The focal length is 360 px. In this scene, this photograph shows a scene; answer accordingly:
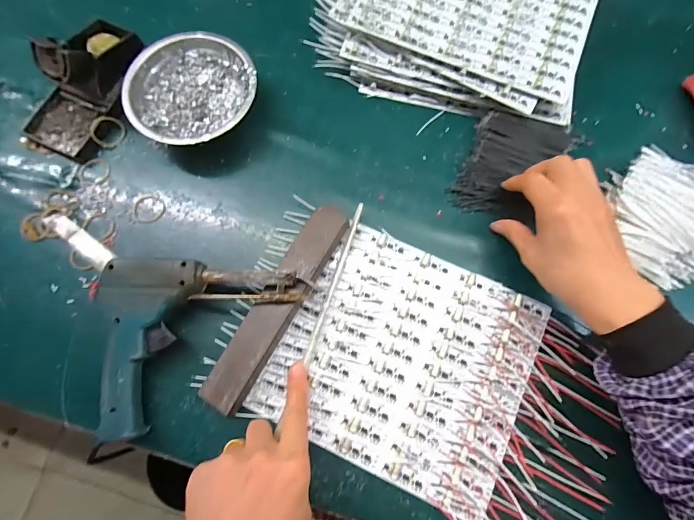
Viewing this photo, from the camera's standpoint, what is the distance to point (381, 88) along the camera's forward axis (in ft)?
1.308

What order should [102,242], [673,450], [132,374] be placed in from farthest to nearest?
1. [102,242]
2. [132,374]
3. [673,450]

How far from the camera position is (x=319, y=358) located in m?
0.328

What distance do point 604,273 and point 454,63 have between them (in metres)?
0.242

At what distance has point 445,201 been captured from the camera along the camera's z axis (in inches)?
14.60

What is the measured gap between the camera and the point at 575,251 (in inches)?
10.63

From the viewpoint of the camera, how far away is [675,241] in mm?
343

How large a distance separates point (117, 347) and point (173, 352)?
1.70 inches

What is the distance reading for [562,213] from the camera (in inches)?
10.79

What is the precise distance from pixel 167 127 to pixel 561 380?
0.445 meters

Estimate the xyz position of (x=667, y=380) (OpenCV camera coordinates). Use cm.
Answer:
(21.3, 8.0, 24.2)

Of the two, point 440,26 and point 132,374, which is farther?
point 440,26

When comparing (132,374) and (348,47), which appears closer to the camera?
(132,374)

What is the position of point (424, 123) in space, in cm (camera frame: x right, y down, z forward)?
(8.3, -14.6, 39.0)

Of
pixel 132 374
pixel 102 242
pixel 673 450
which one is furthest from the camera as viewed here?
pixel 102 242

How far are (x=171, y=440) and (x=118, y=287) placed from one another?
14.0 cm

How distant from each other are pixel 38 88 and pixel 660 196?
0.647 m

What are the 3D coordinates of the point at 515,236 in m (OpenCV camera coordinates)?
(0.153, -0.022, 0.330)

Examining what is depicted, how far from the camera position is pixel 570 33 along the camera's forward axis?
373 mm

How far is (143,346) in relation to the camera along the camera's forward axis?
30.3 cm

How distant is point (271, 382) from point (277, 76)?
1.058ft

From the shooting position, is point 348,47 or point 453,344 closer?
point 453,344

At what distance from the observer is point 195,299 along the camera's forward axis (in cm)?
31.8
